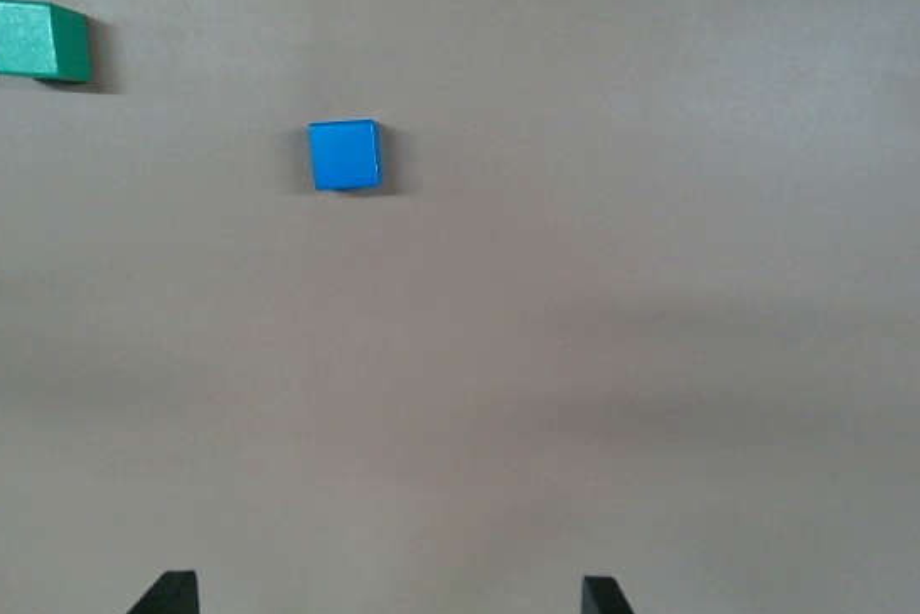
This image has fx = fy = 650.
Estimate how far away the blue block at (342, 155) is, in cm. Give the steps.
Real size ≈ 5.2 cm
Endpoints: (312, 158), (380, 152)
Size in the image = sqrt((380 - 312)^2 + (158 - 152)^2) = 68 px
Depth = focal length * real size / size in the image = 650 * 5.2 / 68 = 49.7 cm
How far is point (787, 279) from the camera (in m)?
0.587
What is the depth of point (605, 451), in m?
0.639
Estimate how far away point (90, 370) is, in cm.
60.2
